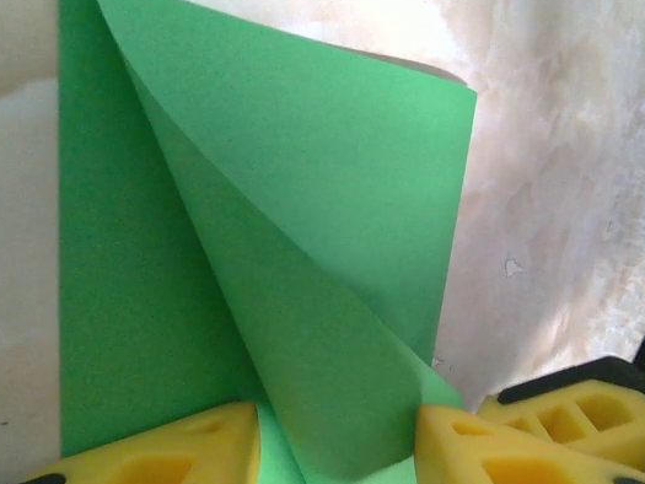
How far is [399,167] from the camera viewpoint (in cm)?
11.0

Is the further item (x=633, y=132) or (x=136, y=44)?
(x=633, y=132)

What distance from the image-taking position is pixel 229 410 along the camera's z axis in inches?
3.34

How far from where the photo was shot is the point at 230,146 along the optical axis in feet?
0.260

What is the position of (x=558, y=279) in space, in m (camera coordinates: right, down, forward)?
(0.103, 0.016, 0.207)

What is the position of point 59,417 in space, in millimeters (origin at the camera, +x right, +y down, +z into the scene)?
(-38, 25, 69)

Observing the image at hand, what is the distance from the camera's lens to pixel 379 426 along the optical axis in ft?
0.292

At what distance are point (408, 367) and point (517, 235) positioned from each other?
10.2cm

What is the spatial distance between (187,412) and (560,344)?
20.2cm

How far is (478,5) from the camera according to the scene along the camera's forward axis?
0.123 m

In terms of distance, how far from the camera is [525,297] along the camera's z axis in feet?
0.607

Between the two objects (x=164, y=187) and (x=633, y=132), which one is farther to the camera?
(x=633, y=132)

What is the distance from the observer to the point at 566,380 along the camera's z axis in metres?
0.128

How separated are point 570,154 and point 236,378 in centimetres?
16.2

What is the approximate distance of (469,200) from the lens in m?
0.140

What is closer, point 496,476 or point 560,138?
point 496,476

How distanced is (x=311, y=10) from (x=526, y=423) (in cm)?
10.7

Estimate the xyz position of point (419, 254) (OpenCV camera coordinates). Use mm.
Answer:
(25, 3, 123)

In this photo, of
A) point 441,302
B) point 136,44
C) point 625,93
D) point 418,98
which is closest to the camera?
point 136,44

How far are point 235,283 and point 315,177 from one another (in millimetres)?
29

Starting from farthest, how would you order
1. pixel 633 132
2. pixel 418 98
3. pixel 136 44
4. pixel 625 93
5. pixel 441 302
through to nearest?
pixel 633 132 → pixel 625 93 → pixel 441 302 → pixel 418 98 → pixel 136 44

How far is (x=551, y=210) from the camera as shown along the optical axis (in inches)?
7.30

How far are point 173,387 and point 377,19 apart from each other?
0.265 ft
